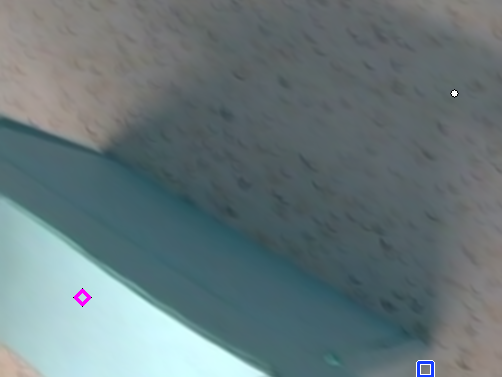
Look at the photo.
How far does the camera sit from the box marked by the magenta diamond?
around 0.171 m
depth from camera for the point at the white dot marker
around 0.248 m
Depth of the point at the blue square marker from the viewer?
around 0.238 m
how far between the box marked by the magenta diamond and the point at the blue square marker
around 0.125 m
